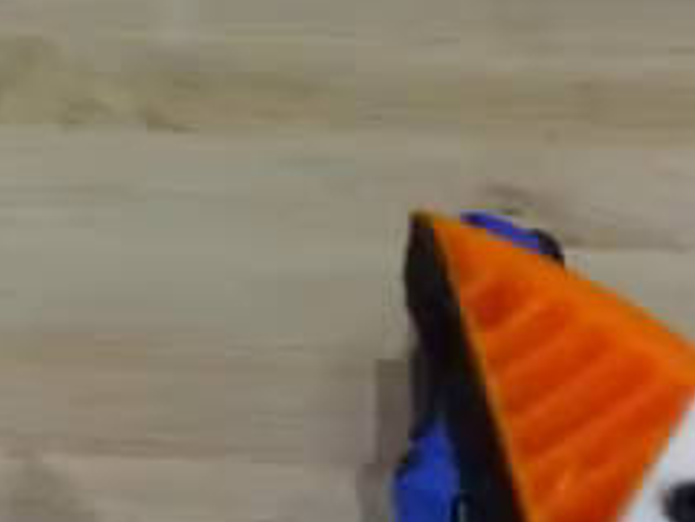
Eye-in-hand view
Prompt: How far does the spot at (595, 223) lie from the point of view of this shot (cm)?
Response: Roughly 49.5 cm

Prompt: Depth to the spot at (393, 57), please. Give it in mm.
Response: Roughly 516 mm

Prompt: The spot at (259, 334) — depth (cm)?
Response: Roughly 45.5 cm

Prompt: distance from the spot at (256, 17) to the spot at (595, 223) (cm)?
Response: Roughly 16.2 cm

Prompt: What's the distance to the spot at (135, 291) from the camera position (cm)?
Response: Roughly 45.4 cm

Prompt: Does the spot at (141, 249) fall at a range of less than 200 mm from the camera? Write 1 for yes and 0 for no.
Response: 0

